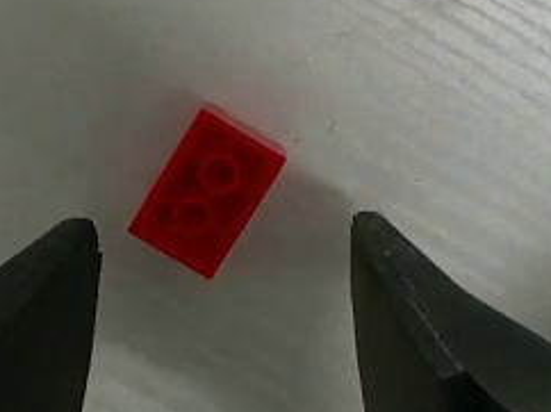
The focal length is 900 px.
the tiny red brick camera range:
6.0 inches.
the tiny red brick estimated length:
1.0 inches.
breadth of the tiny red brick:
0.6 inches.
